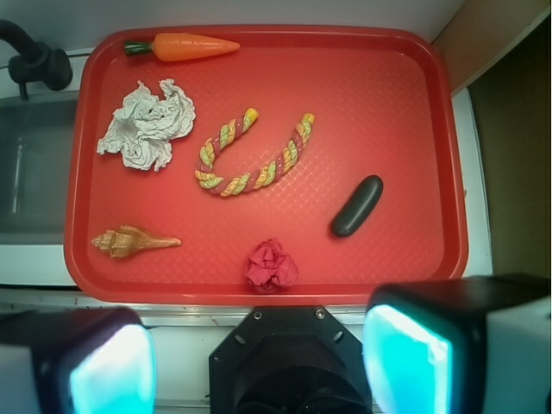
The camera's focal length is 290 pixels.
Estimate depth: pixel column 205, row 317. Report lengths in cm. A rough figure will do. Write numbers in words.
twenty-seven centimetres
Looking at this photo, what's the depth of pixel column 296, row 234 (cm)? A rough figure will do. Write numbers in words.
twenty-eight centimetres
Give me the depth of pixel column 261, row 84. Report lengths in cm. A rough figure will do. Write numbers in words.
thirty centimetres
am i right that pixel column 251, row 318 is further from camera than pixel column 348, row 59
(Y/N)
N
